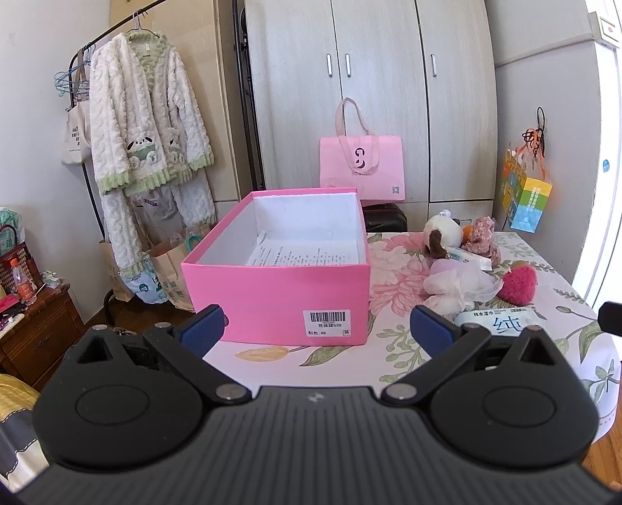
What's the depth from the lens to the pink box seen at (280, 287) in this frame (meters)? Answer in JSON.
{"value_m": 0.289}
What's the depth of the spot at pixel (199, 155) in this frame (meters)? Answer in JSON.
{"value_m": 1.124}
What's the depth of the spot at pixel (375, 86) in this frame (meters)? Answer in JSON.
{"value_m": 1.017}
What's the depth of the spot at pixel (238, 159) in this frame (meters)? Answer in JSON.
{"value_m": 1.318}
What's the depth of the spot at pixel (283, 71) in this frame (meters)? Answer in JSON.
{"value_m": 1.012}
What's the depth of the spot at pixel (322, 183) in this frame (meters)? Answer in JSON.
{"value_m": 1.062}
